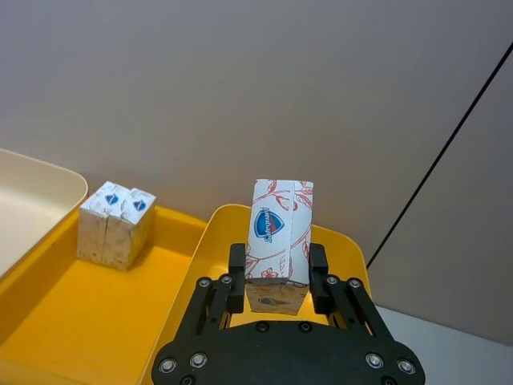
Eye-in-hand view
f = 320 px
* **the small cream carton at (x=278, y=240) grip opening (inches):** 1.2
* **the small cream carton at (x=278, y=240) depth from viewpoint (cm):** 16.0
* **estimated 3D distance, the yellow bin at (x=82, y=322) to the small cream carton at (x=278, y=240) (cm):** 32.7
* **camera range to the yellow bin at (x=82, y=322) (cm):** 36.8
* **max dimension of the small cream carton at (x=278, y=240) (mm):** 77
